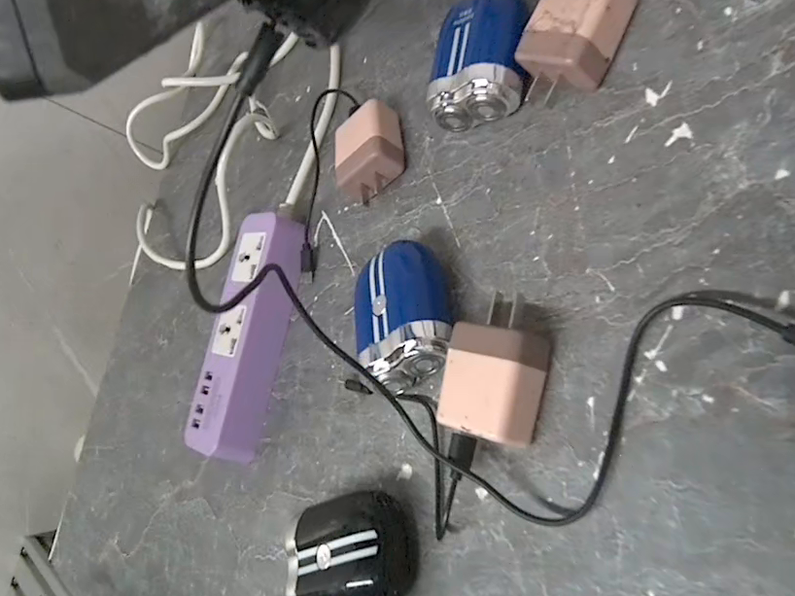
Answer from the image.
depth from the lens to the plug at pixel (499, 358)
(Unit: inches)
11.1in
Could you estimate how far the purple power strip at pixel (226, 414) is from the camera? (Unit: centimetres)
42.7cm
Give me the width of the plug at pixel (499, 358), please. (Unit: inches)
1.8in
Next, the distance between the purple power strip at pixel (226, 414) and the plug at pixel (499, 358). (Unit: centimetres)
21.9cm
